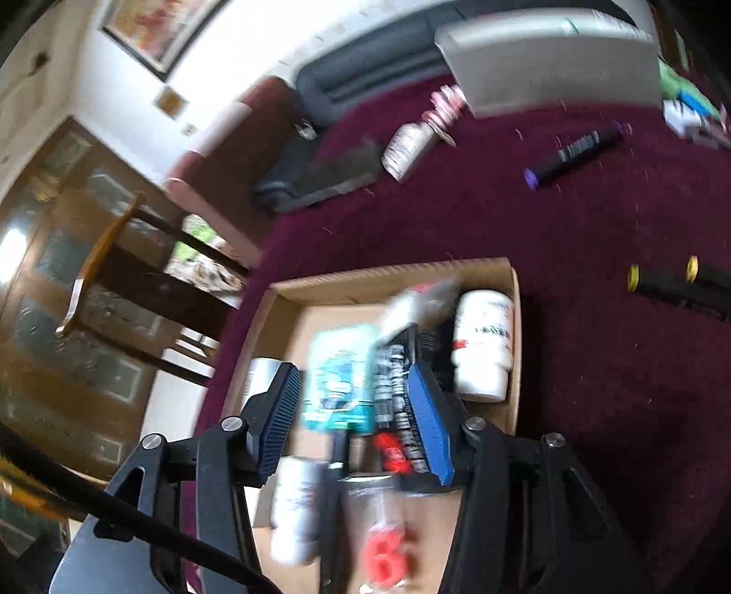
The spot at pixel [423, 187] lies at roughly 10in from the camera.
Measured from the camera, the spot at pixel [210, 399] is 11in away.
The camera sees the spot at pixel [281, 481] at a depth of 6in.
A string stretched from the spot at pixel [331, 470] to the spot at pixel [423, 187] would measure 10in.
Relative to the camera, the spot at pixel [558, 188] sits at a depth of 7in.
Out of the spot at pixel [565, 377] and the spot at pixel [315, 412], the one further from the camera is the spot at pixel [315, 412].
